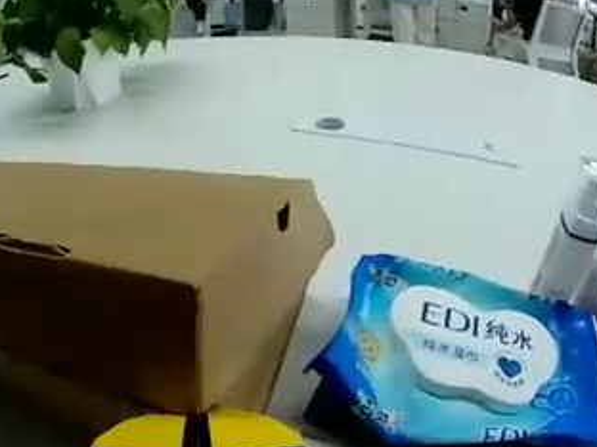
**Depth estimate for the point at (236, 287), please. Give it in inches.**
4.2 inches

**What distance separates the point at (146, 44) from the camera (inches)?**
26.0 inches

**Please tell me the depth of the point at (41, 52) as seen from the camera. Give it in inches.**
20.6 inches

